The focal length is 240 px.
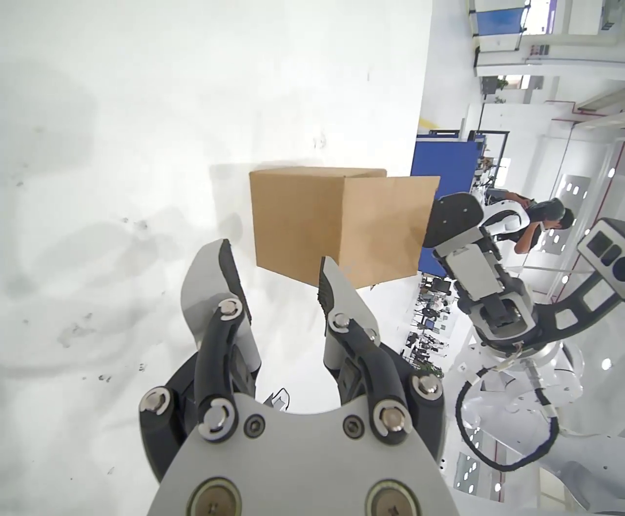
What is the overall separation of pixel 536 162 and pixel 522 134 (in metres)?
0.79

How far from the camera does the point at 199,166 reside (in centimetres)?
14.1

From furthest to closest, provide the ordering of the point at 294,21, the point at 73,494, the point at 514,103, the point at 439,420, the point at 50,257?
1. the point at 514,103
2. the point at 294,21
3. the point at 73,494
4. the point at 50,257
5. the point at 439,420

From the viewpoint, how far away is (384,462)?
51 millimetres

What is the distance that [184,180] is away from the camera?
0.14 m

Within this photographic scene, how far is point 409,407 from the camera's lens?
0.223ft

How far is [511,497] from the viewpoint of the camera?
3.74 meters

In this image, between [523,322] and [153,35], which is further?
[523,322]

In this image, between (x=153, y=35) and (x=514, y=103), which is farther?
(x=514, y=103)

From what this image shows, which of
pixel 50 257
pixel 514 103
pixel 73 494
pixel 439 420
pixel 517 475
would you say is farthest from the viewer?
pixel 514 103

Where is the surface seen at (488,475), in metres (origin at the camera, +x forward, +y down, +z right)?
(4.113, 4.132, 3.604)

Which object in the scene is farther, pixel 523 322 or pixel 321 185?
pixel 523 322

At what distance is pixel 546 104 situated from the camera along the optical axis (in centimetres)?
487.6

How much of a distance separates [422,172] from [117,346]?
1156 millimetres

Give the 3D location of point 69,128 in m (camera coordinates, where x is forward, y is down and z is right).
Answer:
(0.088, -0.056, -0.098)

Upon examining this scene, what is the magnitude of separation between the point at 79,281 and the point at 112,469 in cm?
13.4

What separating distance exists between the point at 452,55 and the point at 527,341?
4979 mm

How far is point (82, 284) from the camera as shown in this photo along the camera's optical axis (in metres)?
0.11

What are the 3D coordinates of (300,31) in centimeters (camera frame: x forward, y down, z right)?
(17.6, -18.6, -0.3)

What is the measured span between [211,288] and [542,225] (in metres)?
2.73

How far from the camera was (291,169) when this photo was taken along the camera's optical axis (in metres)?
0.18

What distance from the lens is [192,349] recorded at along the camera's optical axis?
17.3 centimetres

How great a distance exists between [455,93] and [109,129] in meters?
5.58
